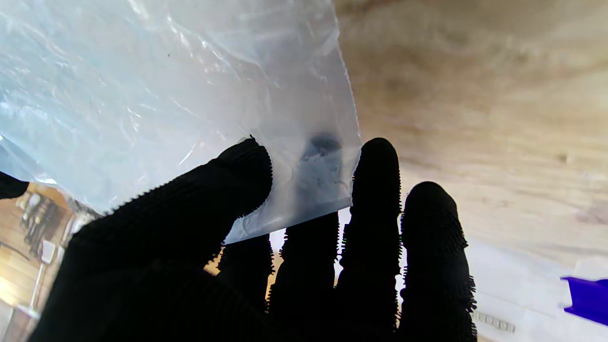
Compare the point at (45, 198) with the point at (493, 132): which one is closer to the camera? the point at (493, 132)
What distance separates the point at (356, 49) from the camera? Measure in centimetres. roughly 7.6 cm
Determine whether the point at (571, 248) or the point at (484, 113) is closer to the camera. the point at (484, 113)
